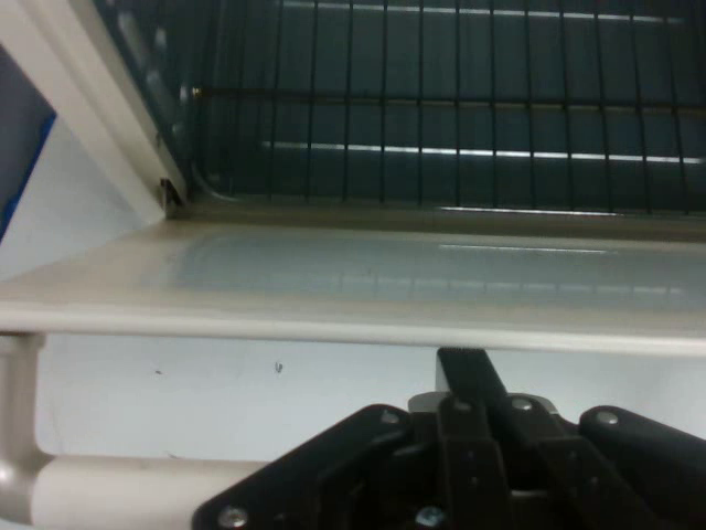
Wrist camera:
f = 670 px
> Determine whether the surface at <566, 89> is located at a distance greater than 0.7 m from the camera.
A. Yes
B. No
B. No
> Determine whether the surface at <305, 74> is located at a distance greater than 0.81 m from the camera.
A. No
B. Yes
A. No
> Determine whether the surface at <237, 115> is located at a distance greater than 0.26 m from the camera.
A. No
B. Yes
B. Yes
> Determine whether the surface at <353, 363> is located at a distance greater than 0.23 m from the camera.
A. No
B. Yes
B. Yes
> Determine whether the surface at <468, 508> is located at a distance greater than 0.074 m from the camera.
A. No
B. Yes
B. Yes
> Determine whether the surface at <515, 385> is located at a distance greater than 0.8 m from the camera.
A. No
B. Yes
A. No
